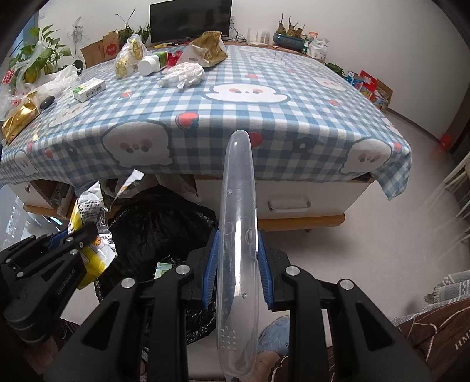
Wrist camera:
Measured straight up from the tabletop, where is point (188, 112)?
Its height is 0.0 cm.

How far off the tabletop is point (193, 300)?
Its height is 2.9 cm.

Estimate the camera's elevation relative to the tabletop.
It's 10.8 cm up.

